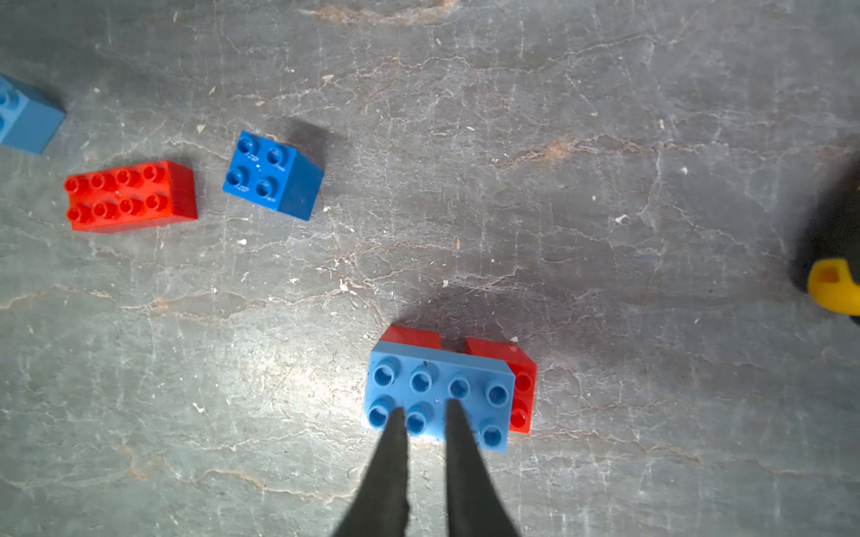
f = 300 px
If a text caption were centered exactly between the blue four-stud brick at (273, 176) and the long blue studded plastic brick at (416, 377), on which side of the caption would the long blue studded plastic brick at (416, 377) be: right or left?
right

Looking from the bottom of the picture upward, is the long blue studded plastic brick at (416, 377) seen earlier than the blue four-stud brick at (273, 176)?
yes

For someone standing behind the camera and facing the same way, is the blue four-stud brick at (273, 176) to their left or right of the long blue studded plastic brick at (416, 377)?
left

